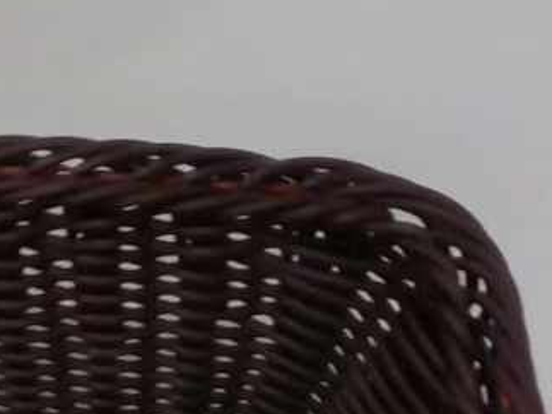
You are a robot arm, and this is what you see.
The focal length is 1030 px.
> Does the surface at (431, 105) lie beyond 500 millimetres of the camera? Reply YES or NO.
NO
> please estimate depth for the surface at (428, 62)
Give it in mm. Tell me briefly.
Maybe 407 millimetres.
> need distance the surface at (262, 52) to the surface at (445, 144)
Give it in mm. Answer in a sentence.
I'd say 78 millimetres.
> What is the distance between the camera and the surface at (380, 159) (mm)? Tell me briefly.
Approximately 379 millimetres.
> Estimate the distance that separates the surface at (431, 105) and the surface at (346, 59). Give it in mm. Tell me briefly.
Roughly 38 millimetres.
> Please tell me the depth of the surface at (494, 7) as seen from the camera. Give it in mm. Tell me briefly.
Estimated at 427 millimetres.
